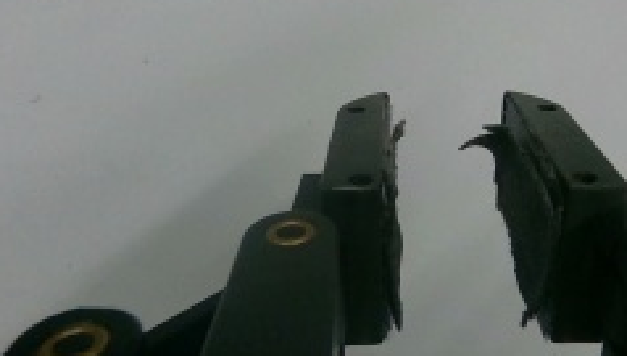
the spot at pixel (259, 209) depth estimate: 16 centimeters.
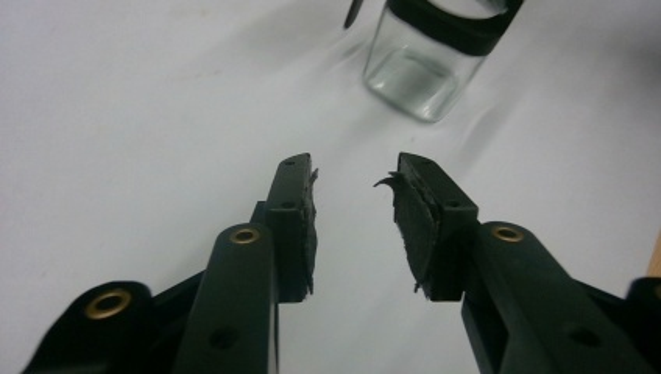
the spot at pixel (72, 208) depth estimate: 19 centimeters.
